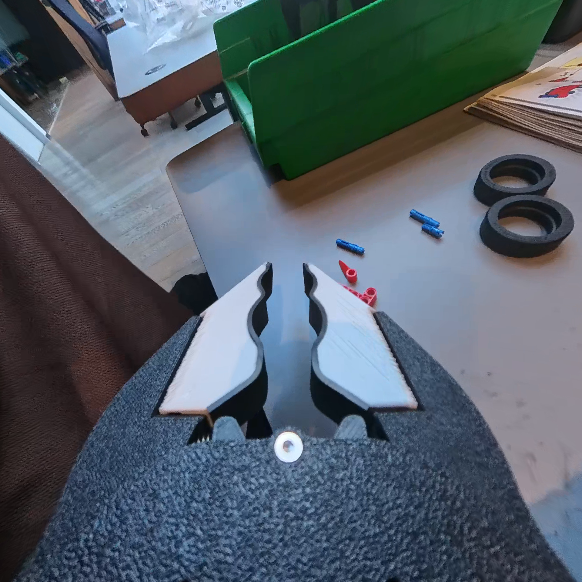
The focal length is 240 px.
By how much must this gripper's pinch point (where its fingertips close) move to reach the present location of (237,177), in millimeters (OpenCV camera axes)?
(-64, -123, 143)

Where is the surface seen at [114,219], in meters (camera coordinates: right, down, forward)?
(-1.283, -0.519, 1.777)

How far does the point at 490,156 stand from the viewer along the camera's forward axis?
0.203m

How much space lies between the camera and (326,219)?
21.9 centimetres

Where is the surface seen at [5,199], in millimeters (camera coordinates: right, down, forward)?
(-170, -54, 146)

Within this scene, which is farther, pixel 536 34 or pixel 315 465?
pixel 536 34

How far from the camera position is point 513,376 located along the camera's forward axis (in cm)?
12.5

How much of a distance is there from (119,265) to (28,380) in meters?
0.100

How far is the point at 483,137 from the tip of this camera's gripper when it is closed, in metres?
0.219

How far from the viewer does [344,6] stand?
25.7cm

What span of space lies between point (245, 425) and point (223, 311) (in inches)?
3.49

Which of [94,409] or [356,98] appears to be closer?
[94,409]

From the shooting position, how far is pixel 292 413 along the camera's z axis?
5.68 inches

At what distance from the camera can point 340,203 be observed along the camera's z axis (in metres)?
0.224

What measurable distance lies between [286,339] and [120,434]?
11.8cm

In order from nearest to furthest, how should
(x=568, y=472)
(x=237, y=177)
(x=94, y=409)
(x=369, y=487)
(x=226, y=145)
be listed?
(x=369, y=487), (x=568, y=472), (x=94, y=409), (x=237, y=177), (x=226, y=145)

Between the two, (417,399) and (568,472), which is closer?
(417,399)

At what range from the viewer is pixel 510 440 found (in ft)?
0.371

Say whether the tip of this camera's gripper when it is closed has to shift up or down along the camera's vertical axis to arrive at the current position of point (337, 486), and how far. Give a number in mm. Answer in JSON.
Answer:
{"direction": "down", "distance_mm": 51}

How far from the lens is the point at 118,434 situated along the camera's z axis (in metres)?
0.057

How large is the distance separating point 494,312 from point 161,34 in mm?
661

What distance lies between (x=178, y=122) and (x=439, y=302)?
3.059 metres

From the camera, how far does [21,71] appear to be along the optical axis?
13.793ft

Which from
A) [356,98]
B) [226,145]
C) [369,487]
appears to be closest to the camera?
[369,487]

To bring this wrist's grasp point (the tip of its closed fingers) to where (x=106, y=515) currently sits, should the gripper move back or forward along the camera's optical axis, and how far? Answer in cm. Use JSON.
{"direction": "back", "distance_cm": 11.0}

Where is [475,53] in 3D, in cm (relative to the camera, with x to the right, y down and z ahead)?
(16.2, -20.9, 21.5)

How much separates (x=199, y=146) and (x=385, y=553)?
449mm
